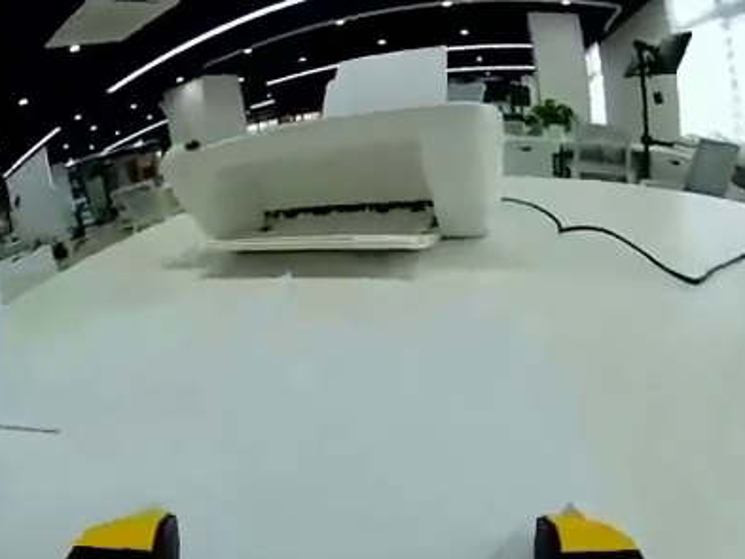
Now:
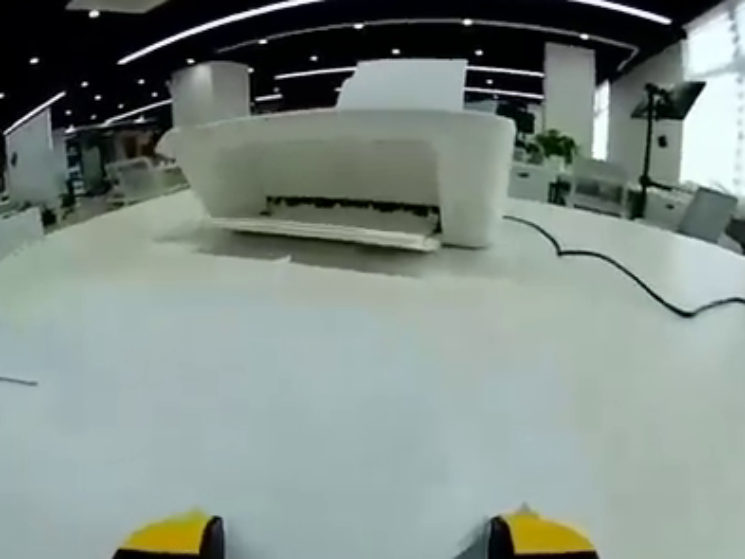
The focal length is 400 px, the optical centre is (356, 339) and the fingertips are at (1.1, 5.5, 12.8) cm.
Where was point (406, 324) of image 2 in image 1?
[406, 331]
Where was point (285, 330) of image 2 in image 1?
[289, 351]
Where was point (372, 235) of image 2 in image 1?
[368, 241]
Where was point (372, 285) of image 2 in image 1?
[373, 290]
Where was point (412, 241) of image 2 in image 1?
[407, 241]
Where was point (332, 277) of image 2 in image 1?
[334, 287]
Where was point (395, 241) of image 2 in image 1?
[390, 243]
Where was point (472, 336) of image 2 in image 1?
[472, 335]
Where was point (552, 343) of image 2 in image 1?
[553, 333]
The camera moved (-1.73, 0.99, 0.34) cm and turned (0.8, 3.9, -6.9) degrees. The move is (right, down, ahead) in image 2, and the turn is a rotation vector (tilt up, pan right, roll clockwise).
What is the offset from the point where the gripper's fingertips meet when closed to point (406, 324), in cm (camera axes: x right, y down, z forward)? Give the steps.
Match in image 1: (406, 331)
Lens distortion: small
With the camera's turn undone = (406, 331) rotated by (-0.8, -3.9, 6.9) degrees = (379, 341)
Parallax in x = 379 - 406 = -27 px
Pixels from centre = 379 - 356 = 23 px
Depth = (focal length * move right - pixels from centre * move ahead) / parallax = (400 * (-1.73) - 23 * 0.34) / (-27) = (-692 - 7.82) / (-27) = -699.82 / (-27) = 25.9 cm
Right of the camera = (x - centre x) * depth / focal length = (406 - 356) * 25.9 / 400 = 3.2 cm
Down from the camera = (y - centre y) * depth / focal length = (324 - 339) * 25.9 / 400 = -1.0 cm
Offset = (right, down, depth) - fingertips = (3.2, -1.0, 25.9) - (1.1, 5.5, 12.8) = (2.1, -6.5, 13.1) cm
Between the fingers? no
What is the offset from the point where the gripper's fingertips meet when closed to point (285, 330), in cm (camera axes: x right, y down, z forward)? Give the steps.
Match in image 1: (289, 351)
Lens distortion: small
With the camera's turn undone = (289, 351) rotated by (-0.8, -3.9, 6.9) degrees = (259, 347)
Parallax in x = 259 - 285 = -26 px
Pixels from centre = 259 - 356 = -97 px
Depth = (focal length * move right - pixels from centre * move ahead) / parallax = (400 * (-1.73) - (-97) * 0.34) / (-26) = (-692 - (-32.98)) / (-26) = -659.02 / (-26) = 25.3 cm
Right of the camera = (x - centre x) * depth / focal length = (285 - 356) * 25.3 / 400 = -4.5 cm
Down from the camera = (y - centre y) * depth / focal length = (330 - 339) * 25.3 / 400 = -0.6 cm
Offset = (right, down, depth) - fingertips = (-4.5, -0.6, 25.3) - (1.1, 5.5, 12.8) = (-5.6, -6.1, 12.5) cm
Between the fingers? no
